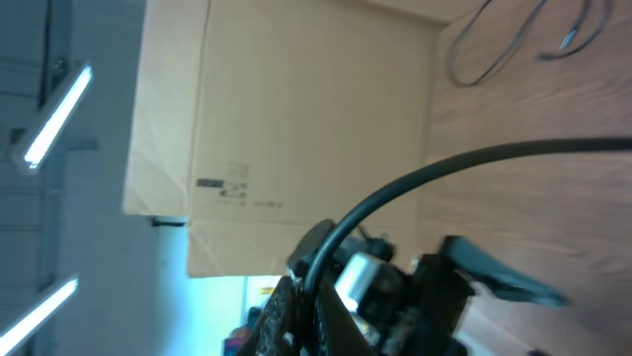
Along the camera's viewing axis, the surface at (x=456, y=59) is 86 centimeters out.
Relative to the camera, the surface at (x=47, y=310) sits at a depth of 309 centimeters.
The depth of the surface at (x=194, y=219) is 87 centimeters.
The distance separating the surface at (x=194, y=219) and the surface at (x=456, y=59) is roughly 83 centimeters.
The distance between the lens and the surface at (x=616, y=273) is 48 centimeters.
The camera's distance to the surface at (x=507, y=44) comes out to 70 centimeters.
